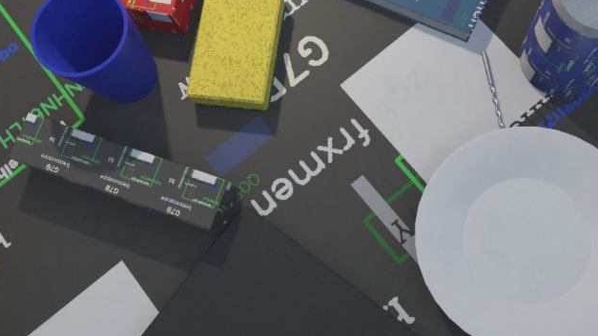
[request] How far does the surface at (66, 327) lie from the point of view of this shot? Tell me briefly.
[reply] Close to 21.4 in.
[request] How far does the can seen at (586, 19) lie from the point of view of this shot? Tell me briefly.
[reply] Close to 16.4 in.
[request] How far does the box seen at (125, 173) lie from the point of view of this shot? Tell me briefly.
[reply] Close to 20.8 in.
